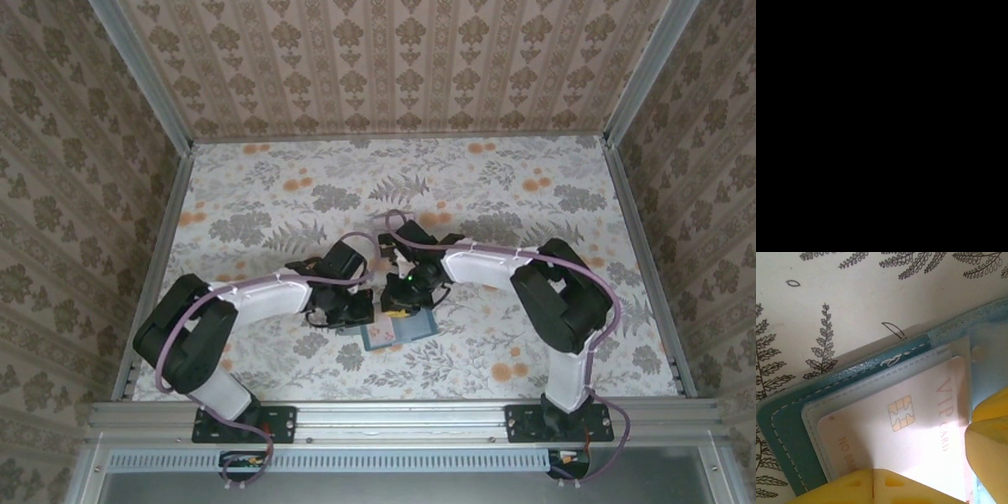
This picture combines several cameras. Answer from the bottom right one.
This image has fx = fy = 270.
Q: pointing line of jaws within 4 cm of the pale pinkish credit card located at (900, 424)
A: yes
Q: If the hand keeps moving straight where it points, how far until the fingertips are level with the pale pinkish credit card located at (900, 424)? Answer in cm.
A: 0.6
